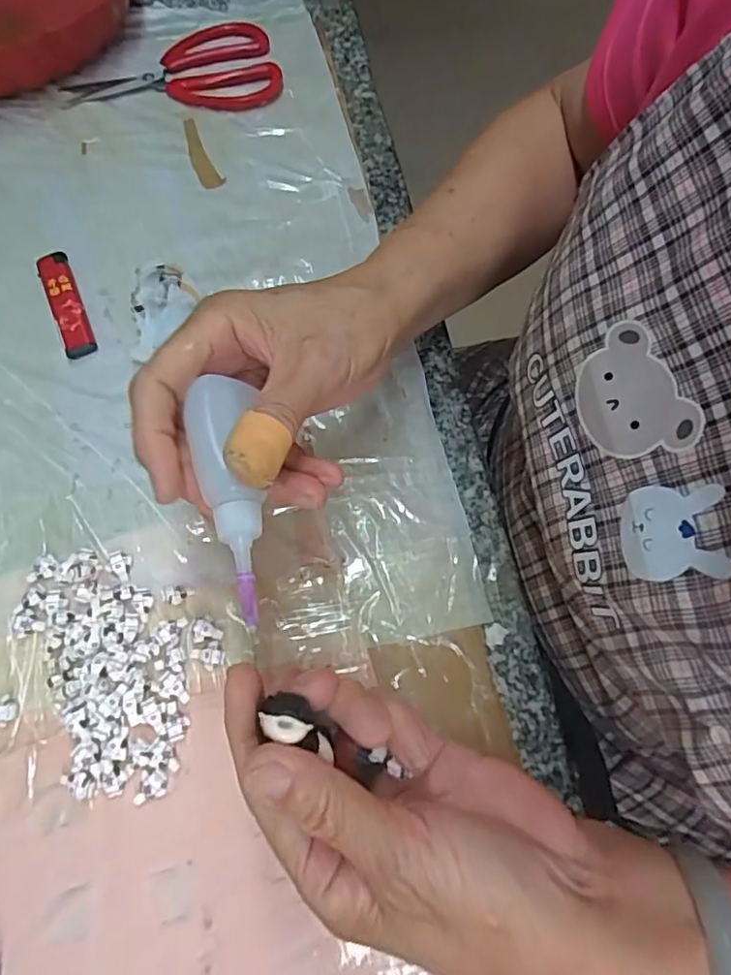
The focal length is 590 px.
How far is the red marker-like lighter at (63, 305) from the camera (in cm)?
36.2
